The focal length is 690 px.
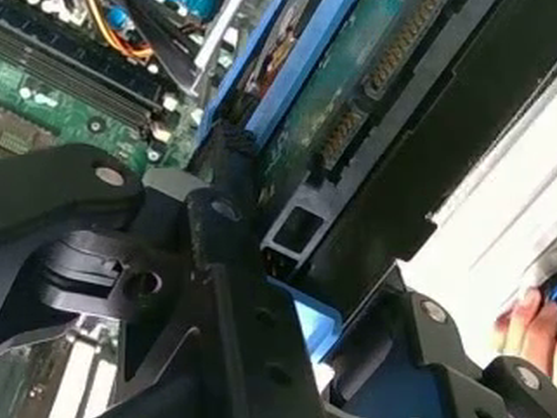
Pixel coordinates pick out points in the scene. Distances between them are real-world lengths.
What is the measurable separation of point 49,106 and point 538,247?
34.0 cm

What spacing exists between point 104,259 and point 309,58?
0.062 metres

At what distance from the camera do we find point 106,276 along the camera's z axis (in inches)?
4.07

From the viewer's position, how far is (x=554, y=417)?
109 millimetres

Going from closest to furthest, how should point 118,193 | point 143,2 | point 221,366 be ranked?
point 221,366 < point 118,193 < point 143,2

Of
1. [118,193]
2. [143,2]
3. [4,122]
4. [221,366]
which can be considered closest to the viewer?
[221,366]

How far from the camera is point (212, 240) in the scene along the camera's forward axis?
10.7 cm

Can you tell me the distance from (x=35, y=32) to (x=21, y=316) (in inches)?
11.66

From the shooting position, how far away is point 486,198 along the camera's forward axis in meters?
0.467

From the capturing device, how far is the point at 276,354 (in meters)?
0.083

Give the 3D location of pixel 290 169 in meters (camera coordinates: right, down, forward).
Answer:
(0.002, -0.007, 0.129)

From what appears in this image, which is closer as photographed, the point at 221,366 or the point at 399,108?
the point at 221,366

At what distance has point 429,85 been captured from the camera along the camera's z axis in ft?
0.378

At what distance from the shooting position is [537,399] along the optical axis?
112mm

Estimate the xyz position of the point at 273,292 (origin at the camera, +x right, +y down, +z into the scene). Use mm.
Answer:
(-1, 11, 95)

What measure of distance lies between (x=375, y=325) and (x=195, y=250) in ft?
0.132

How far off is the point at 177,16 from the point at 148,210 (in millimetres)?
242

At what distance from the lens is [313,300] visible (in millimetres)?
128

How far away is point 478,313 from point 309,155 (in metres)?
0.429

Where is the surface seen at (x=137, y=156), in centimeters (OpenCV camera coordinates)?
(-8.7, -3.2, 42.5)

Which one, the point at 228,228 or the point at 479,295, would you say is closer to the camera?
the point at 228,228

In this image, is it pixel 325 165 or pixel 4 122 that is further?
pixel 4 122

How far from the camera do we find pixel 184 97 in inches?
15.85
